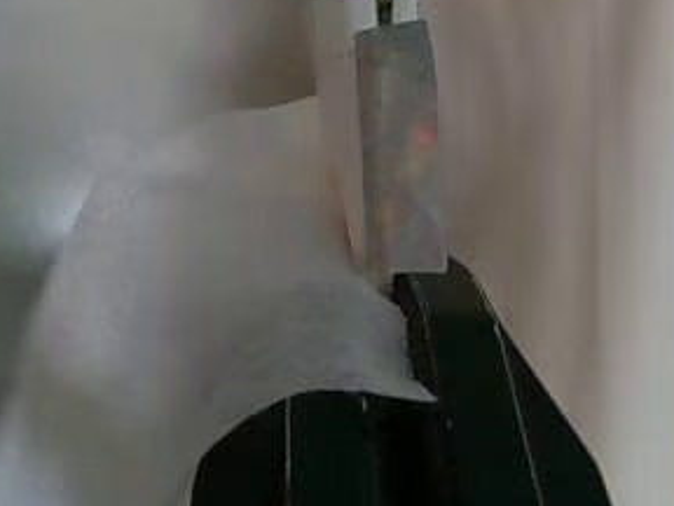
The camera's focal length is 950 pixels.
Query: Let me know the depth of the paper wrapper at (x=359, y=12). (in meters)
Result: around 0.101 m
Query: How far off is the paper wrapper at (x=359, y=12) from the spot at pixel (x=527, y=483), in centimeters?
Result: around 5.3 cm
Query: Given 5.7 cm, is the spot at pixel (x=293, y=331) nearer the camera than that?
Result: nope
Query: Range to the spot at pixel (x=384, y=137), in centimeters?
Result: around 9.6 cm
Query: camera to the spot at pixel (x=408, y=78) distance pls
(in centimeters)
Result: around 9.6 cm
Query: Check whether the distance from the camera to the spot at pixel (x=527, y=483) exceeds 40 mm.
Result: yep
